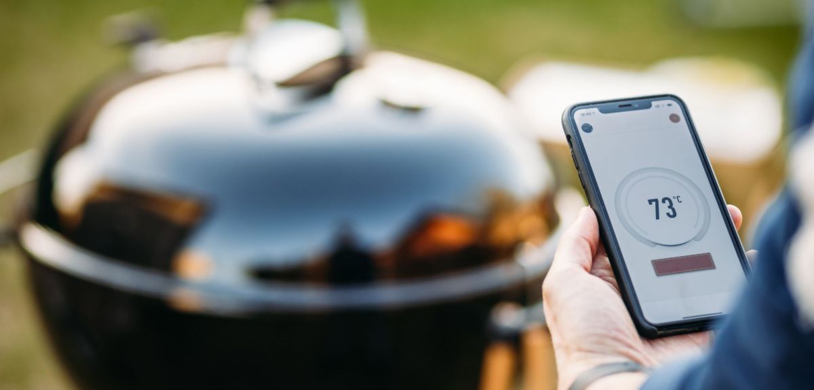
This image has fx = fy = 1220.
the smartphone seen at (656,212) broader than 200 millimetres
No.

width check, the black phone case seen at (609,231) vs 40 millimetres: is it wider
Yes.

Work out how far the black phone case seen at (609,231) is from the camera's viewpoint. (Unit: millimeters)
699 millimetres.

